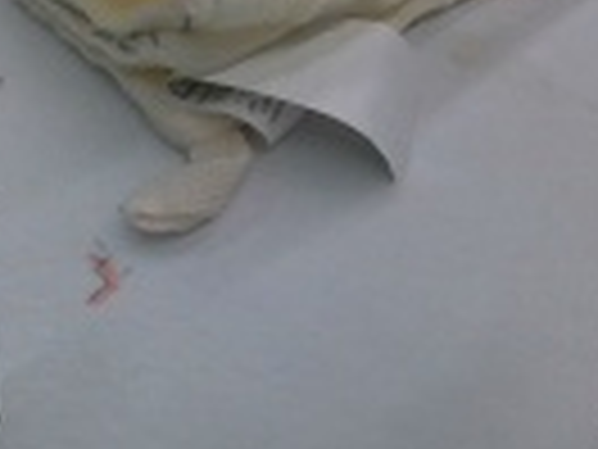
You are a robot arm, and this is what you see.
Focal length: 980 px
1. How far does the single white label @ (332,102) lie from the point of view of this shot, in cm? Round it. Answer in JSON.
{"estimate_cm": 18}
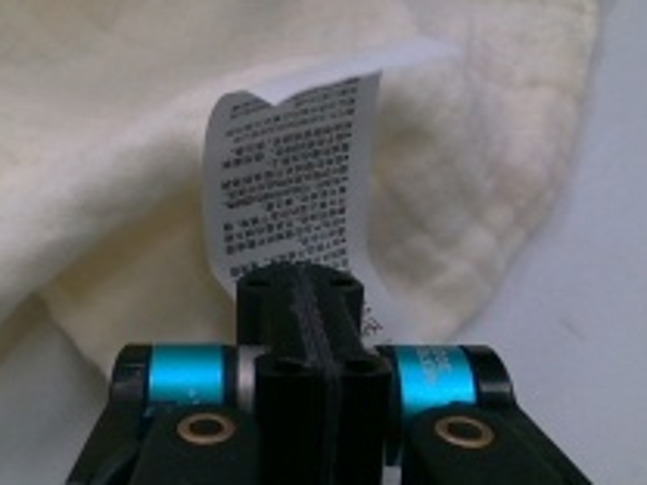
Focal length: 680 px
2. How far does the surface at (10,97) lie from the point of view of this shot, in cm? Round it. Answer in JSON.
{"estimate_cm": 13}
